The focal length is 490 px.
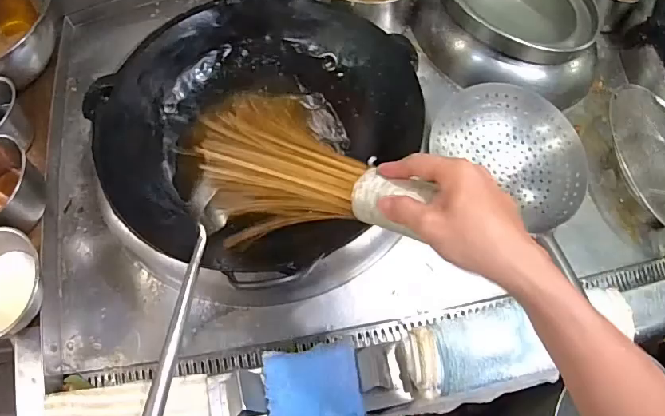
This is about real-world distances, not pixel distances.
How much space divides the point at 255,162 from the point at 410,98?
261mm

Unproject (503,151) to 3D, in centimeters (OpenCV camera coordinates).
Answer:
(28.4, -9.8, 77.7)

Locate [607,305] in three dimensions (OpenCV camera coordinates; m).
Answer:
(0.386, 0.118, 0.594)

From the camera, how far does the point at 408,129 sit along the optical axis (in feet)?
2.086

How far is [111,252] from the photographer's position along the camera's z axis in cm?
74.1

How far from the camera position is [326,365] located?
579 mm

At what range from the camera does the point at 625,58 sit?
2.974 ft

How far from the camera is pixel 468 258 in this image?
0.334 meters

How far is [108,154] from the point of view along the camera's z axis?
654 millimetres

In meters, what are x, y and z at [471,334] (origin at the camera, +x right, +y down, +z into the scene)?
(0.174, 0.150, 0.573)

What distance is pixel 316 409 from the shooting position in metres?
0.552

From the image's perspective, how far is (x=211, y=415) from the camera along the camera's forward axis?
55.7cm

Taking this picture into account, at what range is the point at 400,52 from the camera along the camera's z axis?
0.665 meters

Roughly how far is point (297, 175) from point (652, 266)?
0.678 meters
